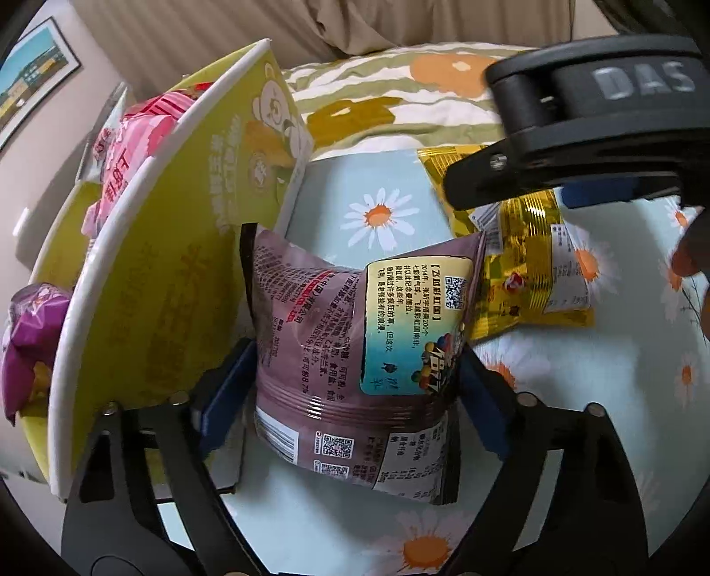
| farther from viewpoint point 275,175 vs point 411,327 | point 275,175 |
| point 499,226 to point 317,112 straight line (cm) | 72.9 |
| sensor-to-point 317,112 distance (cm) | 67.3 |
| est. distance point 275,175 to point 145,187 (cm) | 12.0 |
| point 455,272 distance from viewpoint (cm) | 9.2 |
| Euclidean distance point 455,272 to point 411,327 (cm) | 2.7 |
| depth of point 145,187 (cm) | 8.6 |
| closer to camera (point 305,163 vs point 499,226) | point 499,226 |
